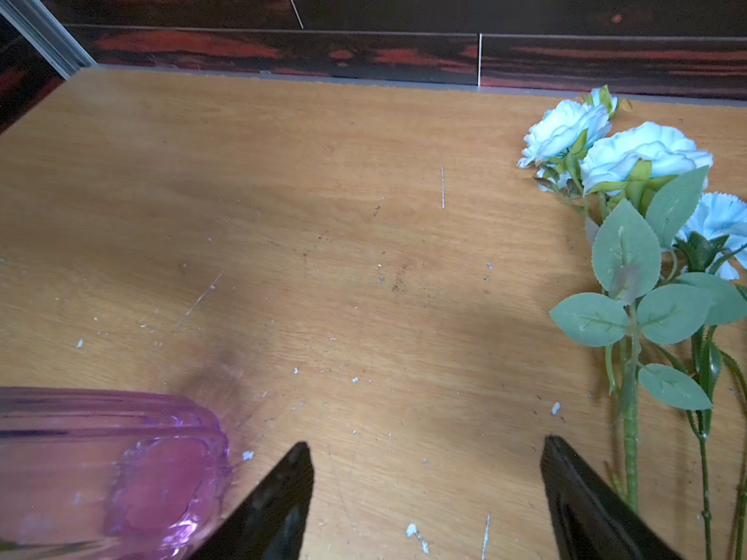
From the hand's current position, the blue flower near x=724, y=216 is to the right.
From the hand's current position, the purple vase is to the left.
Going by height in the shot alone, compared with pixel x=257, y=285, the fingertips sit lower.
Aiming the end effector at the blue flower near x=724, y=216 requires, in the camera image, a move up.
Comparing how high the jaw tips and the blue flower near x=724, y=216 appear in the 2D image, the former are lower.
